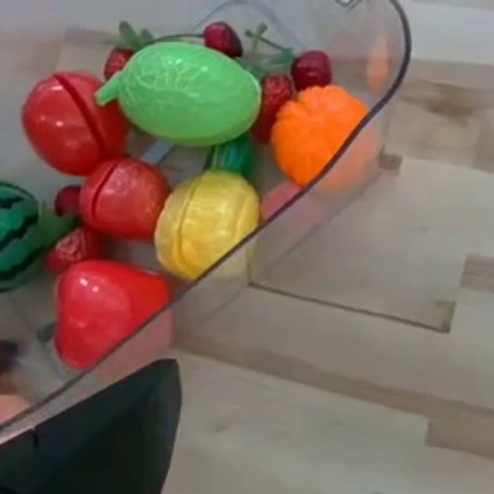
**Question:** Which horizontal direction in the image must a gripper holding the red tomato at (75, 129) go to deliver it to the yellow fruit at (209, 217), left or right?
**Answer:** right

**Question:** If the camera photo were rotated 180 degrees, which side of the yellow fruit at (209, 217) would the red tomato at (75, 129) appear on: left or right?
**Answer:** right

